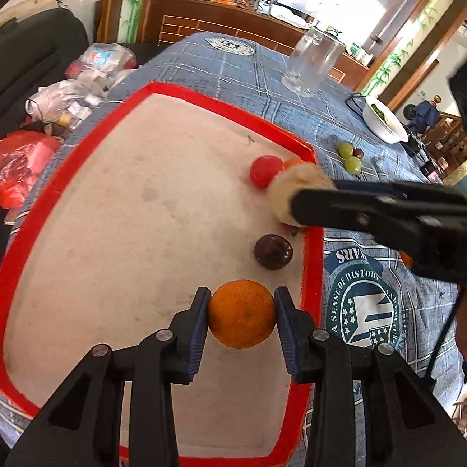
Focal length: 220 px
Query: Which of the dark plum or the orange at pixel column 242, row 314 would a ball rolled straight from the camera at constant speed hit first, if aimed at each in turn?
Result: The orange
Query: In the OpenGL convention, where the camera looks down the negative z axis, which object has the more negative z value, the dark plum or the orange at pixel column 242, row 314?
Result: The dark plum
